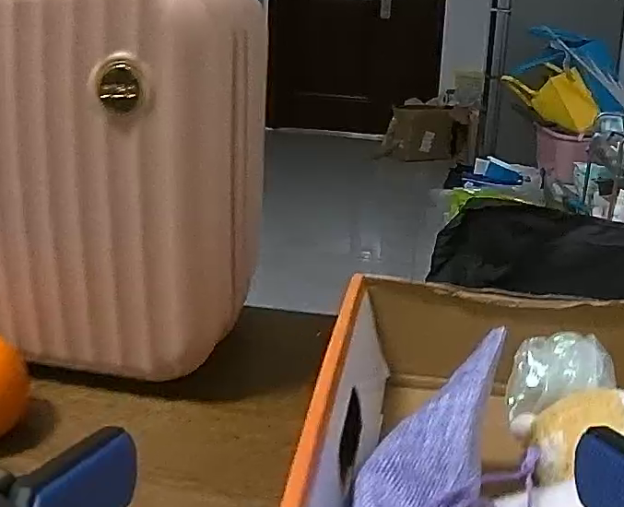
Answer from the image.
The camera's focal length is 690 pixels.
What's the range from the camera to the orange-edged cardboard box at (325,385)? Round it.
~28 centimetres.
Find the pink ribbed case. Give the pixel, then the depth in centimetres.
(30,173), 34 centimetres
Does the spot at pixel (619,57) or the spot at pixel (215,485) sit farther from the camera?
The spot at pixel (619,57).
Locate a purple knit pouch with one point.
(436,477)
